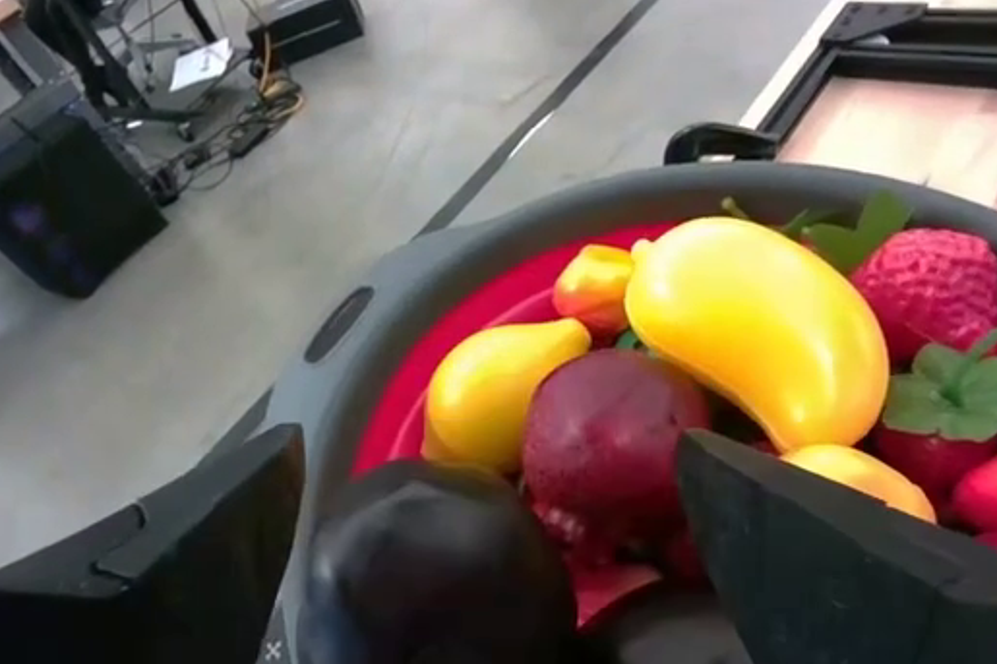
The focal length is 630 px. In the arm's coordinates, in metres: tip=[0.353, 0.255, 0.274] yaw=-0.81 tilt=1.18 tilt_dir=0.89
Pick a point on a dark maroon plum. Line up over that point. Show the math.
Dark maroon plum: at (434, 568)
Spot straight below the gripper: (515, 505)
Offset right in the picture: about -0.015 m
Offset up in the picture: about -0.014 m
Picture right, in the arm's axes = (cos(yaw), sin(yaw)) = (cos(-0.81), sin(-0.81)) = (0.689, -0.724)
Picture up, in the arm's axes = (-sin(yaw), cos(yaw)) = (0.724, 0.689)
Move = offset right * picture right + offset up * picture up = -0.015 * (0.689, -0.724) + (-0.014) * (0.724, 0.689) = (-0.020, 0.001) m
Target = tip + move = (0.353, 0.255) + (-0.020, 0.001) = (0.333, 0.256) m
Distance to move = sqrt((-0.020)^2 + 0.001^2) = 0.02002 m
Lined up before moving (within 0.02 m)? 0.02002 >= 0.02, so no
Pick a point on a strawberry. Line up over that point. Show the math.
Strawberry: at (932, 289)
Spot straight below the gripper: (515, 505)
Offset right in the picture: about 0.099 m
Offset up in the picture: about 0.044 m
Picture right, in the arm's axes = (cos(yaw), sin(yaw)) = (cos(-0.81), sin(-0.81)) = (0.689, -0.724)
Picture up, in the arm's axes = (-sin(yaw), cos(yaw)) = (0.724, 0.689)
Move = offset right * picture right + offset up * picture up = 0.099 * (0.689, -0.724) + 0.044 * (0.724, 0.689) = (0.100, -0.041) m
Target = tip + move = (0.353, 0.255) + (0.100, -0.041) = (0.453, 0.214) m
Distance to move = sqrt(0.100^2 + (-0.041)^2) = 0.108 m
Lined up before moving (within 0.02 m)? 0.108 >= 0.02, so no
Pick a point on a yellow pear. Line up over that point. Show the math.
Yellow pear: at (486, 384)
Spot straight below the gripper: (515, 505)
Offset right in the picture: about -0.009 m
Offset up in the picture: about 0.057 m
Picture right, in the arm's axes = (cos(yaw), sin(yaw)) = (cos(-0.81), sin(-0.81)) = (0.689, -0.724)
Picture up, in the arm's axes = (-sin(yaw), cos(yaw)) = (0.724, 0.689)
Move = offset right * picture right + offset up * picture up = -0.009 * (0.689, -0.724) + 0.057 * (0.724, 0.689) = (0.035, 0.046) m
Target = tip + move = (0.353, 0.255) + (0.035, 0.046) = (0.388, 0.301) m
Distance to move = sqrt(0.035^2 + 0.046^2) = 0.058 m
Lined up before moving (within 0.02 m)? 0.058 >= 0.02, so no
